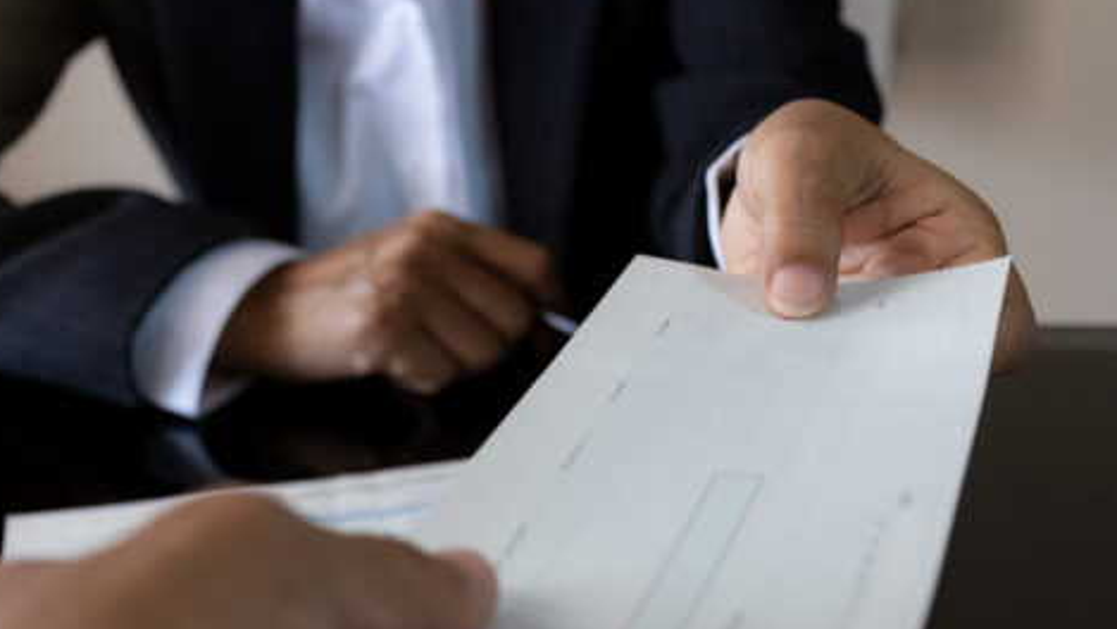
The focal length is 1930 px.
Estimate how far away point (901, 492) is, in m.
0.460
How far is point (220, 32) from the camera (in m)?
0.817
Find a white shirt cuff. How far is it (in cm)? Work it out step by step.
Position in the image: (198, 327)
Opposite edges: (153, 403), (251, 239)
Span in the image = sqrt((251 - 153)^2 + (403 - 239)^2) = 191 px
True span: about 6.5 cm
Depth = focal length * true span / span in the image = 1930 * 6.5 / 191 = 65.7 cm
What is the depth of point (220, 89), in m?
0.833
